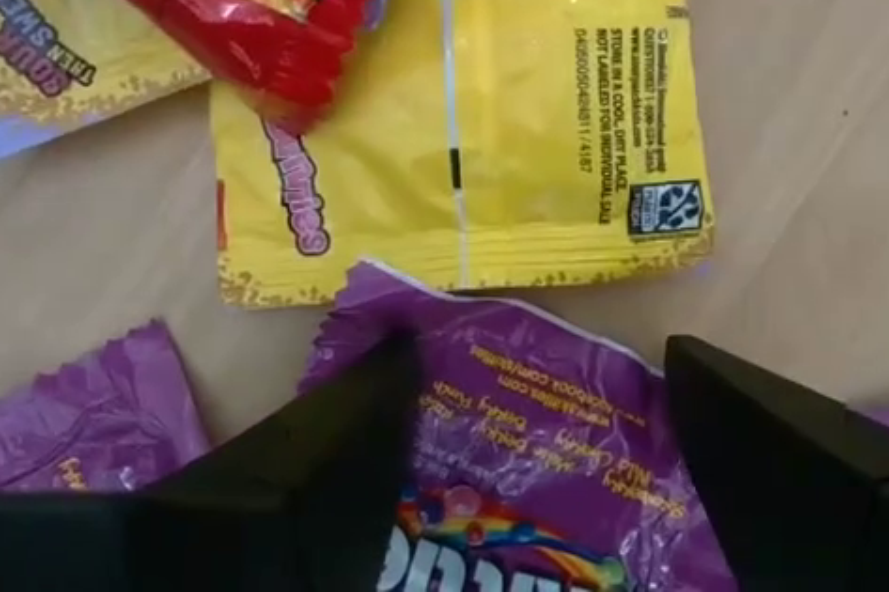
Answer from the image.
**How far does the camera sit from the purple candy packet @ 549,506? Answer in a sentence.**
The range from the camera to the purple candy packet @ 549,506 is 9.0 cm.

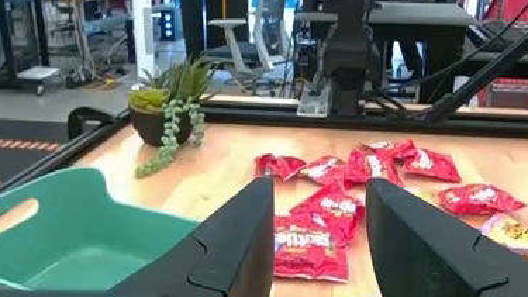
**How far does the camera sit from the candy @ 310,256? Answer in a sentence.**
The range from the camera to the candy @ 310,256 is 39.0 cm.

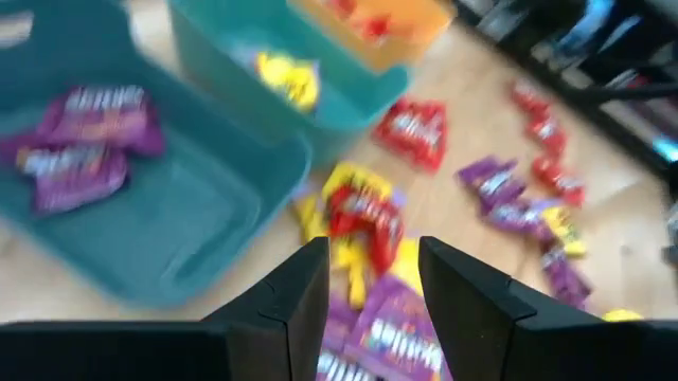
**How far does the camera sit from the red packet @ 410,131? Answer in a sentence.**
The range from the camera to the red packet @ 410,131 is 37.3 cm.

